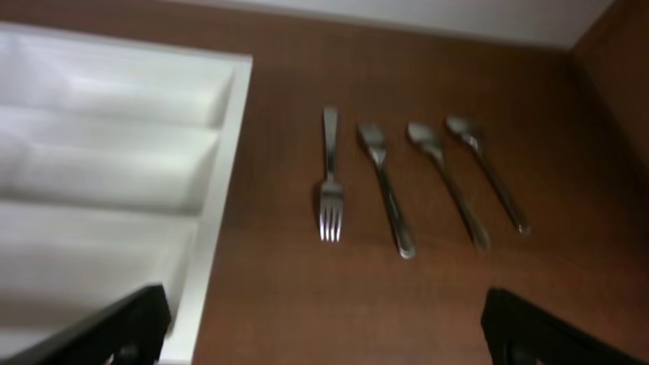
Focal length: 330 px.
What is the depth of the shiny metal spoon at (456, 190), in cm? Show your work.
Actual span: about 18.8 cm
Opposite edges: (415, 122), (490, 246)
Apparent span = sqrt((490 - 415)^2 + (246 - 122)^2) = 145 px
Depth = focal length * actual span / apparent span = 330 * 18.8 / 145 = 42.8 cm
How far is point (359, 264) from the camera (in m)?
0.343
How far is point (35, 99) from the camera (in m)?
0.374
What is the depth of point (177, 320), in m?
0.246
